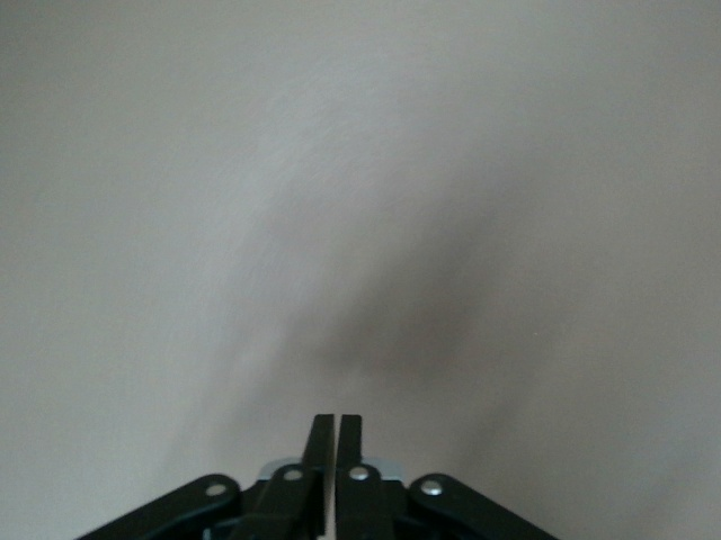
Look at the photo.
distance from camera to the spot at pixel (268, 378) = 20.4 centimetres
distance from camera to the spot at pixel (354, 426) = 15.0 centimetres
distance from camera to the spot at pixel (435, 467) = 20.8 centimetres
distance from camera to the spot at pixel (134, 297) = 20.0 centimetres
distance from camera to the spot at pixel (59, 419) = 20.7 centimetres
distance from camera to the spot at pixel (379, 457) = 20.7 centimetres
